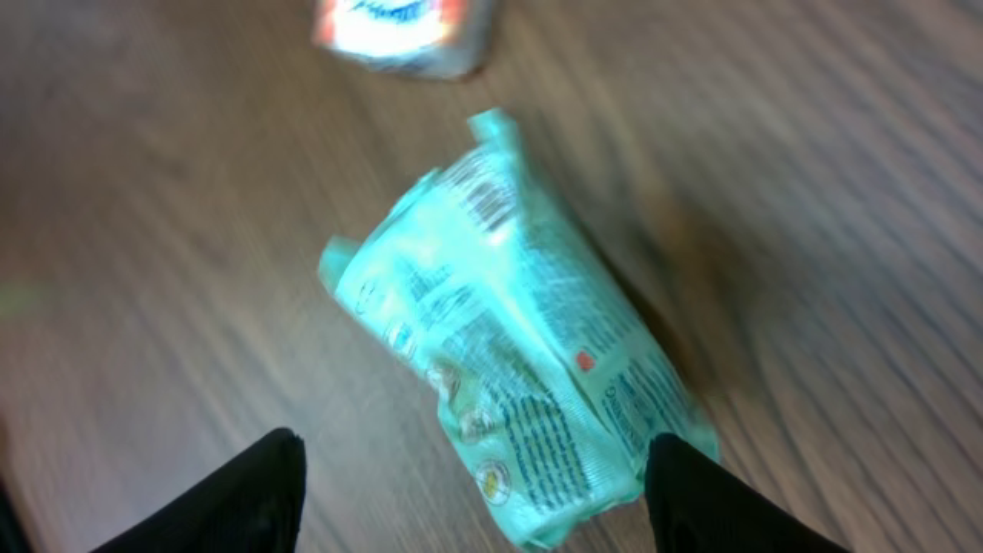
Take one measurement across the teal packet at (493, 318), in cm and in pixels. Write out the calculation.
Actual span ≈ 11.2 cm
Opposite edges: (410, 190), (615, 505)
Span in the image = sqrt((615 - 410)^2 + (505 - 190)^2) = 376 px
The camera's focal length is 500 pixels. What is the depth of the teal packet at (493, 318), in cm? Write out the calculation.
Distance from the camera = focal length * actual span / span in the image = 500 * 11.2 / 376 = 14.9 cm
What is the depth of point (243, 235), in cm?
21.1
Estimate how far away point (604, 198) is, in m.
0.16
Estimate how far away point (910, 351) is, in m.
0.14
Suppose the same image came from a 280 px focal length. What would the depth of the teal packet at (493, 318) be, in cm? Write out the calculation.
Distance from the camera = focal length * actual span / span in the image = 280 * 11.2 / 376 = 8.3 cm
